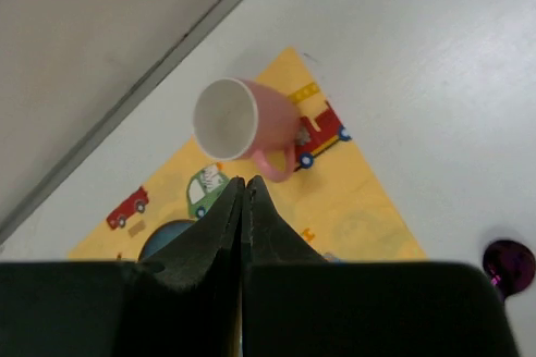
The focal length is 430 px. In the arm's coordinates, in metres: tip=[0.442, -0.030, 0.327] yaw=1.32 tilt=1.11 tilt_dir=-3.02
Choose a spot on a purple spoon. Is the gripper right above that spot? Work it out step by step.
Purple spoon: pixel (508, 260)
Spot straight below the gripper: (454, 180)
Offset right in the image ≈ 0.039 m
Offset up in the image ≈ -0.065 m
Image right, in the arm's axes = (cos(yaw), sin(yaw)) = (cos(1.32), sin(1.32)) = (0.248, 0.969)
Image up, in the arm's axes = (-sin(yaw), cos(yaw)) = (-0.969, 0.248)
Move = offset right × image right + offset up × image up = 0.039 × (0.248, 0.969) + (-0.065) × (-0.969, 0.248) = (0.073, 0.022) m
Target = tip + move = (0.442, -0.030) + (0.073, 0.022) = (0.515, -0.008) m
Distance to move = √(0.073² + 0.022²) = 0.076 m
Lined up (within 0.02 m)? 0.076 ≥ 0.02, so no
